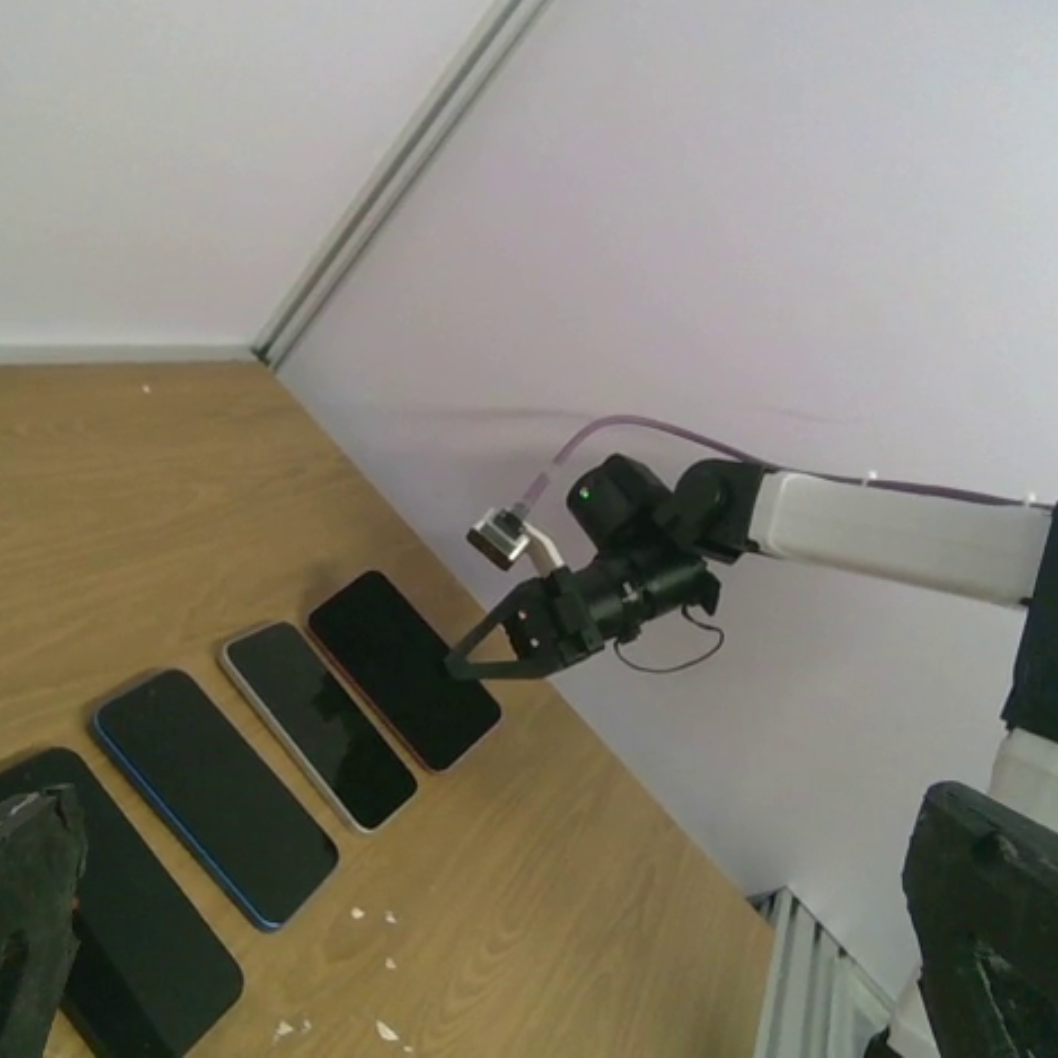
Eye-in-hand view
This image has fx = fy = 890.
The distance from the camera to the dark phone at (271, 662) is 56.4 centimetres.
